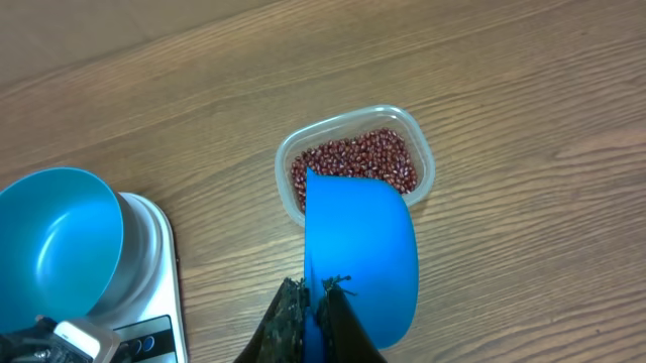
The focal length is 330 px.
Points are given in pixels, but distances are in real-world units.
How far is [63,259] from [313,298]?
1.365 ft

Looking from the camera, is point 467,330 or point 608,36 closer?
point 467,330

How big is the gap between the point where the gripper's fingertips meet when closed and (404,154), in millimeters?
293

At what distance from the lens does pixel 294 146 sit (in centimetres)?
36.3

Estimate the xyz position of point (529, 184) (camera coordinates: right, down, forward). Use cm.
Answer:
(24.8, 0.5, 38.5)

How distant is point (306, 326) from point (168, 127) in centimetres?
45.9

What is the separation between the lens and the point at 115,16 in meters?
0.471

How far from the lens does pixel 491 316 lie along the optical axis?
34.2cm

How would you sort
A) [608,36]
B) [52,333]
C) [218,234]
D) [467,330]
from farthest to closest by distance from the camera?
1. [608,36]
2. [218,234]
3. [467,330]
4. [52,333]

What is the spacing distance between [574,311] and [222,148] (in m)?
0.447

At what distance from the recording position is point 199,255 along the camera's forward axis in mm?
395

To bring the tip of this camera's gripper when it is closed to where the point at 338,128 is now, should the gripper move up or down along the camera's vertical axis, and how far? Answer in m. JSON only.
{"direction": "up", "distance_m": 0.092}

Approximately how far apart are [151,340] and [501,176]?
438 millimetres

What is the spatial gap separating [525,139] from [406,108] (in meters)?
0.151

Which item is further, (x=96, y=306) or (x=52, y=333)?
(x=96, y=306)

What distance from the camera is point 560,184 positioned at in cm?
38.1

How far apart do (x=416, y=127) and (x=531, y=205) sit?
0.557 feet

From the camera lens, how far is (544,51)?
1.456 feet

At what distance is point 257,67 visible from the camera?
48.3 centimetres

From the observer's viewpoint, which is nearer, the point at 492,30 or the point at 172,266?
the point at 172,266

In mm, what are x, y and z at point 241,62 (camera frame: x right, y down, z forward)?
(-117, -176, 489)

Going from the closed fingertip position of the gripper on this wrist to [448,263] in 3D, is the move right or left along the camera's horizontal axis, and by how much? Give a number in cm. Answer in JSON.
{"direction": "right", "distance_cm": 14.4}

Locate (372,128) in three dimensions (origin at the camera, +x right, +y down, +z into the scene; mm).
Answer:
(61, -59, 378)

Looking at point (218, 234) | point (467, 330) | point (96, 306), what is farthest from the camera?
point (218, 234)

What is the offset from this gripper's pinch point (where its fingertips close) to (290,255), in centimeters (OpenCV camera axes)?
(-3.5, 5.5, 29.0)

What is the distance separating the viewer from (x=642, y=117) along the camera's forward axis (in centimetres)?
39.8

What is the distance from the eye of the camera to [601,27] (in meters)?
0.447
